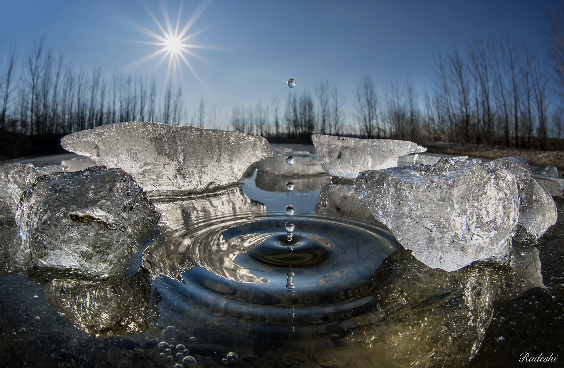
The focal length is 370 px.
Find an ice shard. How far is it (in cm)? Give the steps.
Pixel: (171, 153)
Opposite edges: (61, 143), (269, 155)
Size in pixels = √((269 - 61)² + (155 - 143)²) = 208 px
True size ≈ 19.0 cm
Distance = focal length × true size / size in pixels = 370 × 19.0 / 208 = 33.8 cm
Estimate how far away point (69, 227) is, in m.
0.173
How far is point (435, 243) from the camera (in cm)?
17.9
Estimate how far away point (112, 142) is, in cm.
31.2
